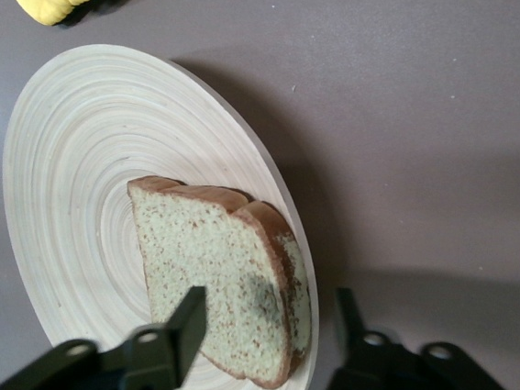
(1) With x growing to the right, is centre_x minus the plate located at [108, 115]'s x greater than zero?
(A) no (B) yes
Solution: B
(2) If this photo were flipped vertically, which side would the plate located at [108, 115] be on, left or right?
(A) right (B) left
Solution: B
